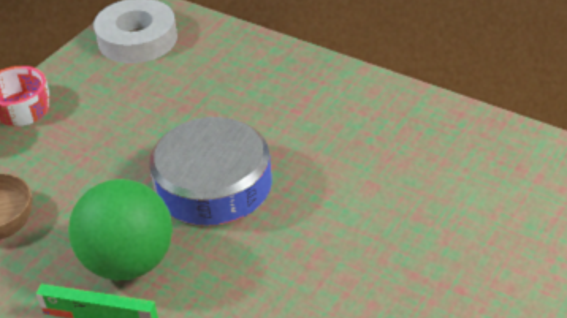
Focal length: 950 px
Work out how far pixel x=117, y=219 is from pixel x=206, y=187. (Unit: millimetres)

77

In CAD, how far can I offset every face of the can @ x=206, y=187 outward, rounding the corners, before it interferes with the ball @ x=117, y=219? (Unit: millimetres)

13

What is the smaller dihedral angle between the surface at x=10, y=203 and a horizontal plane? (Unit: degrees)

0

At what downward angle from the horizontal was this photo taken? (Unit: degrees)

43

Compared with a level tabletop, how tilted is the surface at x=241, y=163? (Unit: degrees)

0

